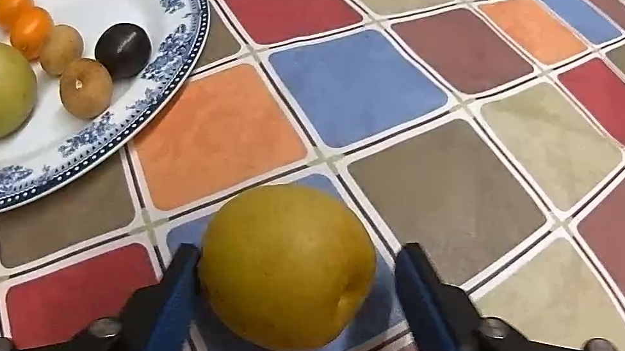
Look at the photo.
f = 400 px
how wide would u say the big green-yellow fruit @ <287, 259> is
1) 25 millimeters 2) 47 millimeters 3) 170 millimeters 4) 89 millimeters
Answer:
2) 47 millimeters
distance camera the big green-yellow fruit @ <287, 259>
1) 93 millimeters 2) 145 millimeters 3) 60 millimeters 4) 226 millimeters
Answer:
1) 93 millimeters
